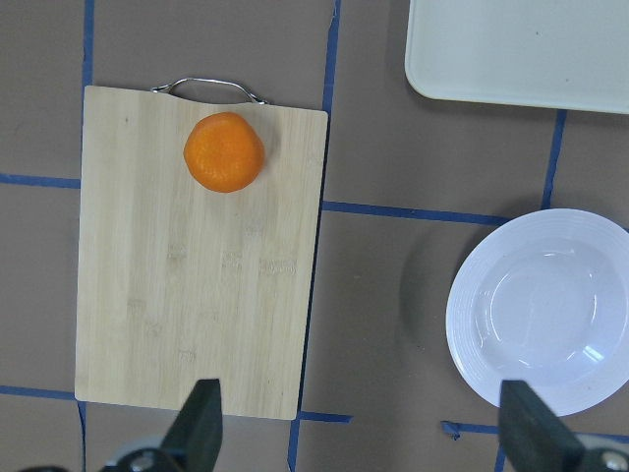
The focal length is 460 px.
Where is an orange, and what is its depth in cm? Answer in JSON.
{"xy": [223, 149], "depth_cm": 39.3}
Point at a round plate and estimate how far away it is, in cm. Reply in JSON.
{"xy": [538, 302], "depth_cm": 49.3}
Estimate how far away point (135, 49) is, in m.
0.45
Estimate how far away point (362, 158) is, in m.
0.47
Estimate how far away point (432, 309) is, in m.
0.50
